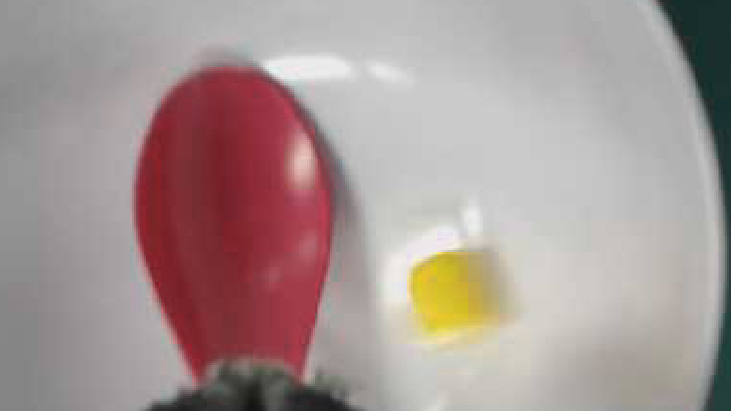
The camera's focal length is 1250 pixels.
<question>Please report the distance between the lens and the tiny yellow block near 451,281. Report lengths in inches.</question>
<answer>About 9.5 in</answer>
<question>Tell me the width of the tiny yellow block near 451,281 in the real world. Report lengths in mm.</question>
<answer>About 15 mm</answer>
